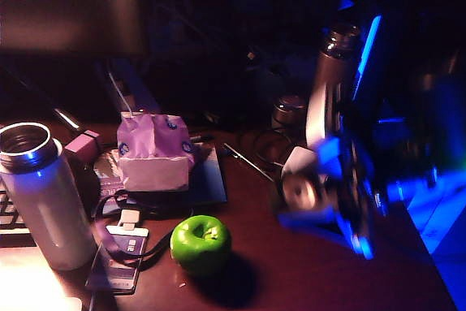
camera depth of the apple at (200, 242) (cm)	47.0
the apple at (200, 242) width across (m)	0.076
